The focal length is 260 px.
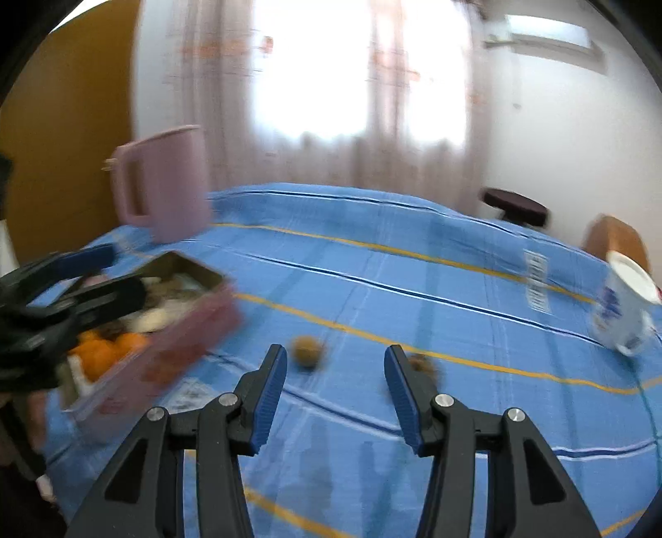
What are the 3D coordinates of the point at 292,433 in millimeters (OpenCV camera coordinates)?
(-27, 99, 147)

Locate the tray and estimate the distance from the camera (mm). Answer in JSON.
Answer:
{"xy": [186, 331], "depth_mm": 178}

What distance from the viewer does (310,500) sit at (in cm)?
10.8

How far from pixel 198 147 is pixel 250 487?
0.511 metres

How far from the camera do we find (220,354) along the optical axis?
0.203 m

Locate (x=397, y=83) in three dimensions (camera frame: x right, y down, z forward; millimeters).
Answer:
(376, -1181, 1109)

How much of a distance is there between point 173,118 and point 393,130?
1.161 m

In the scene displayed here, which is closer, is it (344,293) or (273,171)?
(344,293)

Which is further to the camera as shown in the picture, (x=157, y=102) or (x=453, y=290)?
(x=157, y=102)

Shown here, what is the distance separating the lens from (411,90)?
46.97 inches

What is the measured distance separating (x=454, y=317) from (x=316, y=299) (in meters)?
0.146

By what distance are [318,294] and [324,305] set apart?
20 mm

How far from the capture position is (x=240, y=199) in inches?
18.68

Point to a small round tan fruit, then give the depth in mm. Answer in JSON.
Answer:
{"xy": [307, 351], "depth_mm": 187}

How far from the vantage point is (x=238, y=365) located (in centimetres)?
19.4

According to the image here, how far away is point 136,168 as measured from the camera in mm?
344

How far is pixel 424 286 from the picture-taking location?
282 mm

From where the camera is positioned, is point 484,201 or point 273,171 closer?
point 273,171

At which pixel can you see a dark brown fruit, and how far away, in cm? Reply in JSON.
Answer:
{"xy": [423, 364], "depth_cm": 16.8}

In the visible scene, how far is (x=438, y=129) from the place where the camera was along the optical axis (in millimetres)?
1529
